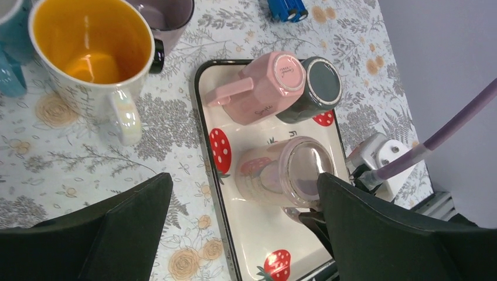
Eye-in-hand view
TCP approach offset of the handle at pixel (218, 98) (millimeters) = 166
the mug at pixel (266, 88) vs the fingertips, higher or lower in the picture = higher
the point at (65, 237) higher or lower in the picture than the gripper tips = lower
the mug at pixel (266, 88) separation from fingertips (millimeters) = 174
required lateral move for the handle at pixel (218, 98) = left
